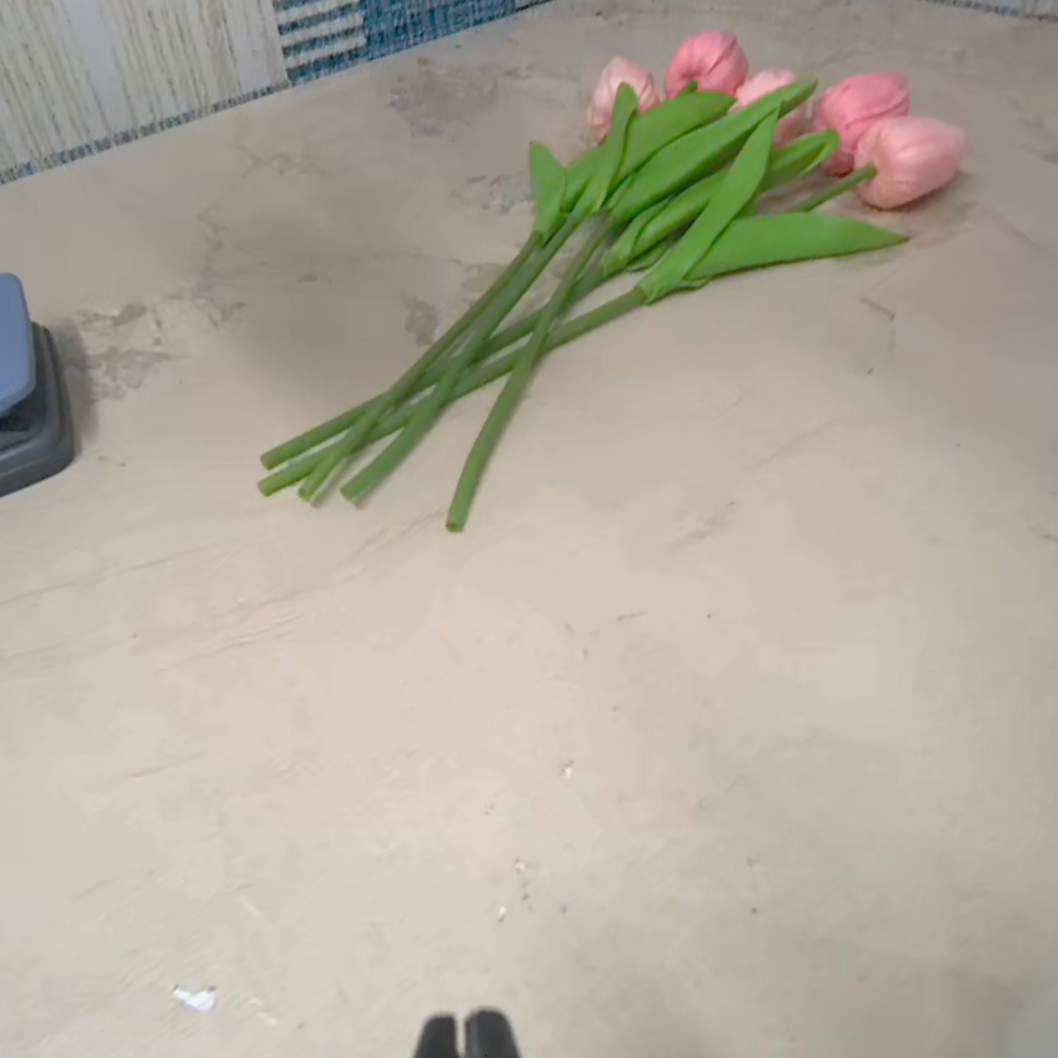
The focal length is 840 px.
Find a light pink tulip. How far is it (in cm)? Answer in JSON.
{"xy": [914, 149], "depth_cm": 35.9}
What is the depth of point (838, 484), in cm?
26.7
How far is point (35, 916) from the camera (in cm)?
19.9
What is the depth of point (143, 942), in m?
0.192
